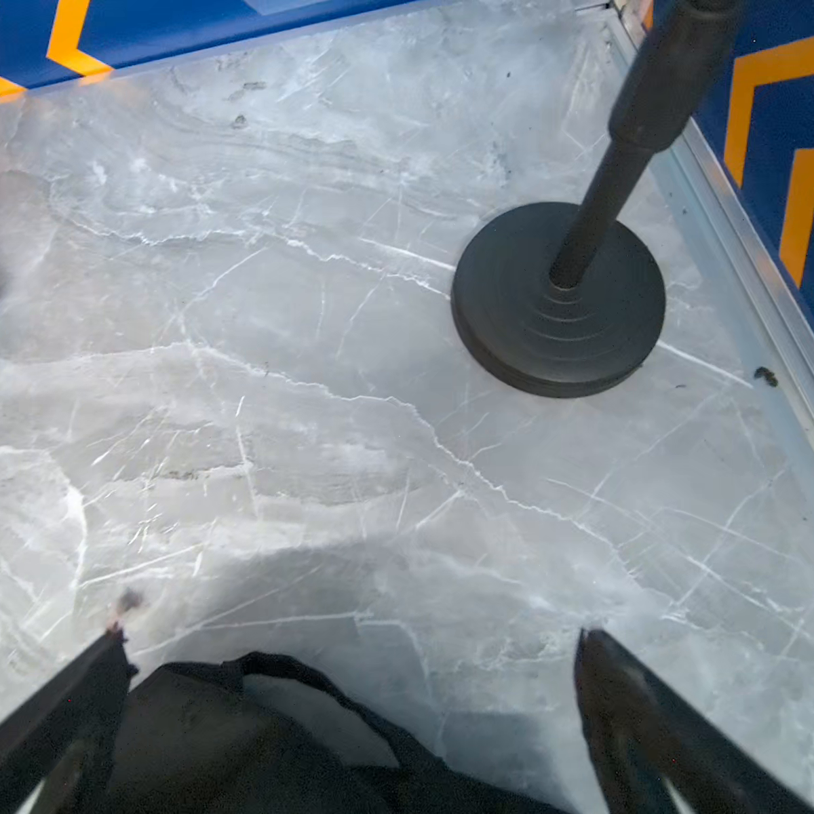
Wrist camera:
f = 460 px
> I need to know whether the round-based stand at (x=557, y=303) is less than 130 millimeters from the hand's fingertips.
No.
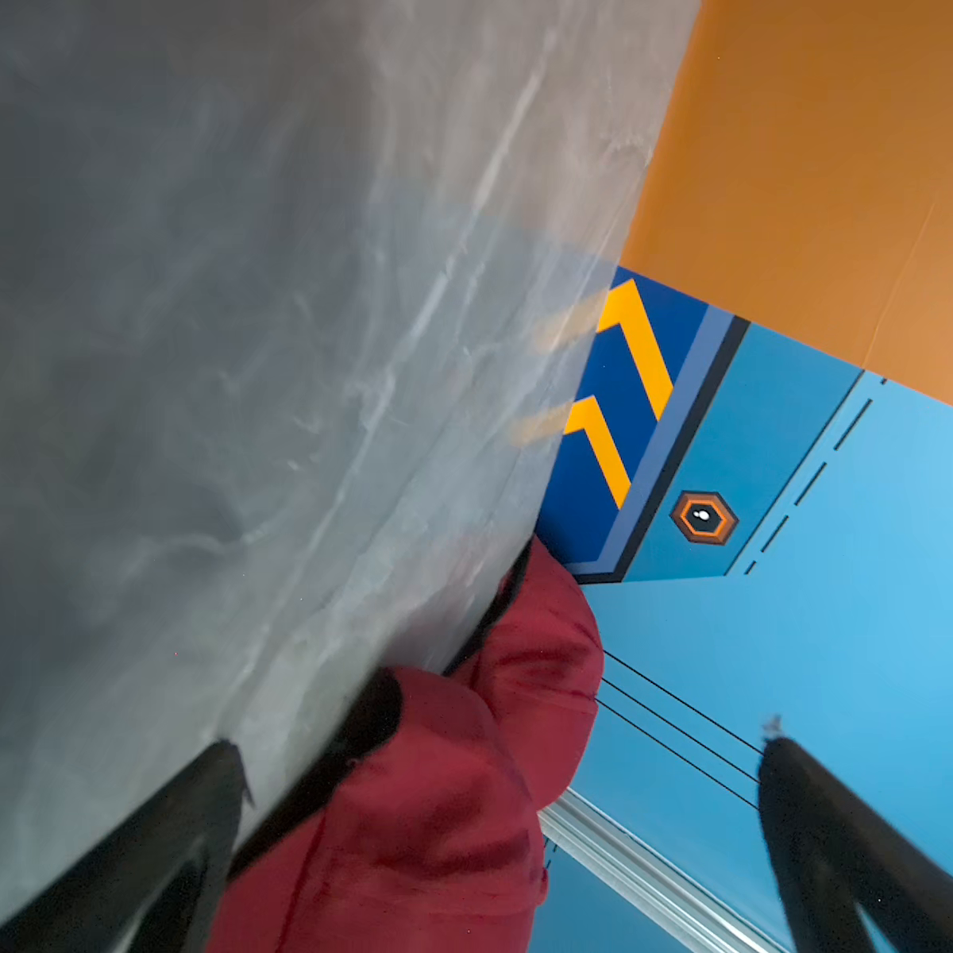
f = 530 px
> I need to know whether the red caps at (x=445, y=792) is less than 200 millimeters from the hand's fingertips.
Yes.
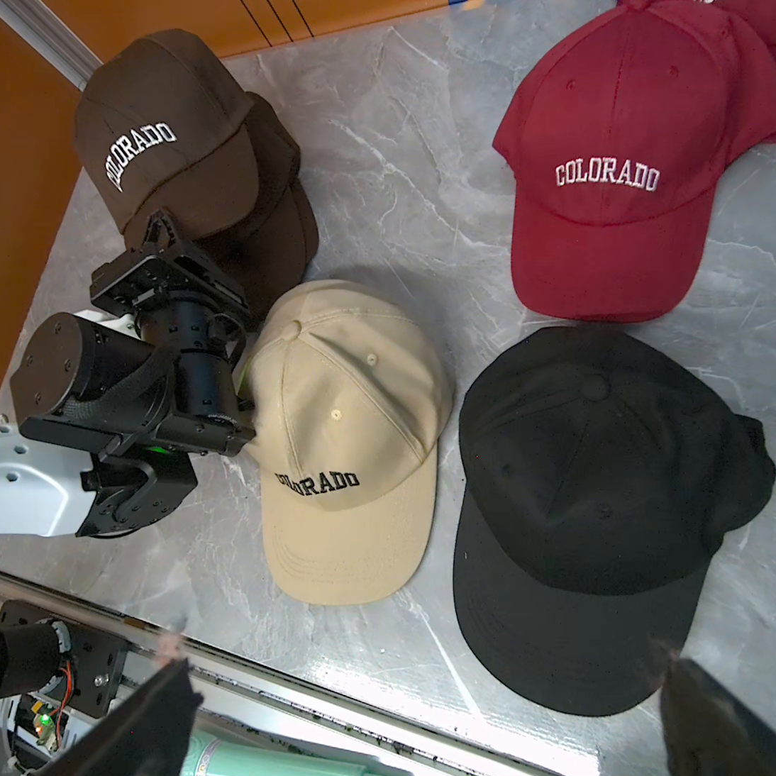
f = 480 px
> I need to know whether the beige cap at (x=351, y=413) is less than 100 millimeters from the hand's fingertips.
No.
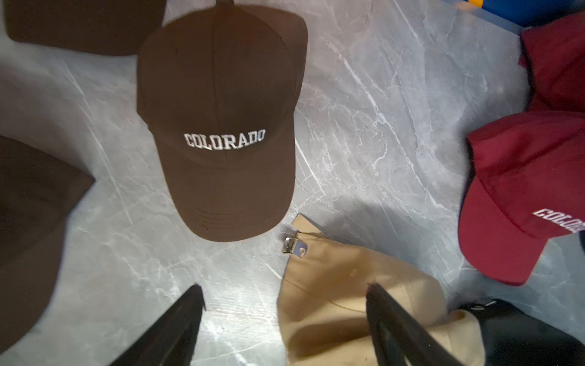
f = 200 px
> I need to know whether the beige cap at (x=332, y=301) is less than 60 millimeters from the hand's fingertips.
No.
